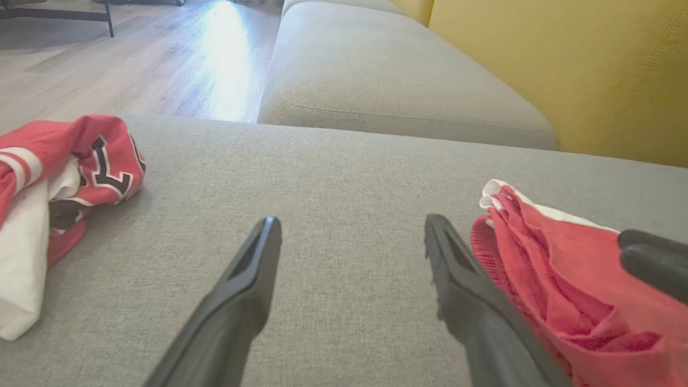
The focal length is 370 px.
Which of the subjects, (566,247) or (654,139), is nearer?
(566,247)

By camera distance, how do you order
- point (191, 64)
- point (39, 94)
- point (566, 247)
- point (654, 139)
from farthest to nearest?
point (191, 64) → point (39, 94) → point (654, 139) → point (566, 247)

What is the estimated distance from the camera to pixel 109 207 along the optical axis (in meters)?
0.274

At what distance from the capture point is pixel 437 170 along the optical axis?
1.237 feet

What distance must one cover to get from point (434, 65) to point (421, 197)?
590 millimetres

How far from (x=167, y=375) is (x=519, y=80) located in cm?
98.2

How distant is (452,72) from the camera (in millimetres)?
792

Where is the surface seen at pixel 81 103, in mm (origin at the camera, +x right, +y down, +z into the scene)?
(-905, -312, 1249)

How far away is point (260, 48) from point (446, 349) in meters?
2.234

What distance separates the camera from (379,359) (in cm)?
19.7

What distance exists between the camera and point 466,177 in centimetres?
37.1

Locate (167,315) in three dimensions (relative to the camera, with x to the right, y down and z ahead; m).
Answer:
(-0.100, 0.069, 0.205)

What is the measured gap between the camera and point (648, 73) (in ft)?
1.906

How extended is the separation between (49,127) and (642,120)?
0.821m

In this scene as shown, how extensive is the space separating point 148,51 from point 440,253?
2.132 m

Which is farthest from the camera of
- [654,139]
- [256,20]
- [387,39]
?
[256,20]

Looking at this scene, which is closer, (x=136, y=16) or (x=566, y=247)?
(x=566, y=247)

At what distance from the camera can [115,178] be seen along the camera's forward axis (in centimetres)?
25.8

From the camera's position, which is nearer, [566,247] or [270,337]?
[270,337]

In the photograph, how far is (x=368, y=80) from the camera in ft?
2.222

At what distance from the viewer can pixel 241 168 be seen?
0.337 metres

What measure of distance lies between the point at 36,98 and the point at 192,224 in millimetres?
1398

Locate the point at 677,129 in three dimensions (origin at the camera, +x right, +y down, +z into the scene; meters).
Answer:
(0.606, -0.117, 0.628)
